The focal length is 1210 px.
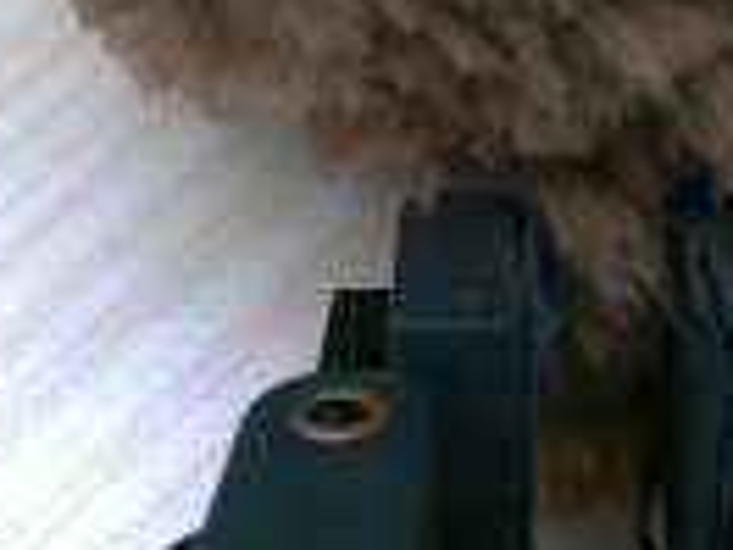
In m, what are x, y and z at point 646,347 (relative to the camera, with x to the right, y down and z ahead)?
(0.020, 0.005, 0.087)

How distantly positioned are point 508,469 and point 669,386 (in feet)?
0.053

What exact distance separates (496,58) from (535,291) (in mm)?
16

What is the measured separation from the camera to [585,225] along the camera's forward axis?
85 millimetres

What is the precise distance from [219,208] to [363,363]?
4.9cm

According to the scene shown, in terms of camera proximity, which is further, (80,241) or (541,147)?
(80,241)

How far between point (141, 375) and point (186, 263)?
0.041ft

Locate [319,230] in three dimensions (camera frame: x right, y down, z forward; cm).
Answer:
(-0.5, -0.5, 12.6)

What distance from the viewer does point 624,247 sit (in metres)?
0.085

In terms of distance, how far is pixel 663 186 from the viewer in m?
0.085

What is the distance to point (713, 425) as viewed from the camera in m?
0.074

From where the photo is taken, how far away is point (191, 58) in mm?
83

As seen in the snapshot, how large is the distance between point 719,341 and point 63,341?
74 millimetres

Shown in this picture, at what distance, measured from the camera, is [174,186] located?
13.2cm

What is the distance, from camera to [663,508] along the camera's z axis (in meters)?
0.084

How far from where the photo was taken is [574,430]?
9.1cm

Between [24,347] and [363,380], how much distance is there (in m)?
0.064

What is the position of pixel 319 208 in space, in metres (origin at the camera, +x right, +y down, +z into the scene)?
(-0.005, -0.007, 0.127)

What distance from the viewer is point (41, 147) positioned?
0.138 metres
